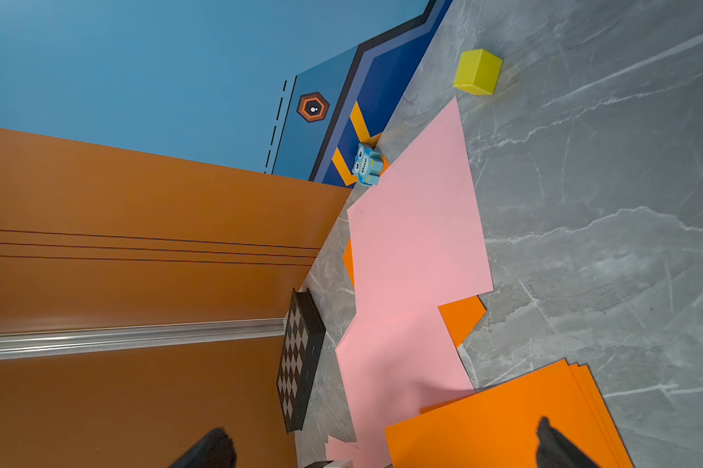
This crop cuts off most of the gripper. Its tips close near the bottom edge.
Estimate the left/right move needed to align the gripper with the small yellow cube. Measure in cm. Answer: Right by 8.6 cm.
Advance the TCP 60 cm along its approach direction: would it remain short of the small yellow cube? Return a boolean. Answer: False
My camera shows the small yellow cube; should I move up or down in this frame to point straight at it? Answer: Up.
